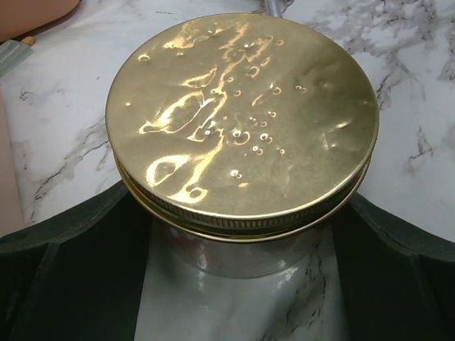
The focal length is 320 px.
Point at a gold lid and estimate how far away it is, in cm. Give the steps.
Pixel: (242, 117)
Edges: (107, 123), (378, 123)
Apparent size = 378 − 107 = 271 px
Physical size ≈ 7.6 cm
Depth = focal length × physical size / apparent size = 320 × 7.6 / 271 = 9.0 cm
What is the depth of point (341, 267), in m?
0.121
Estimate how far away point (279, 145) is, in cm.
8.7
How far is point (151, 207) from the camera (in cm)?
8.6
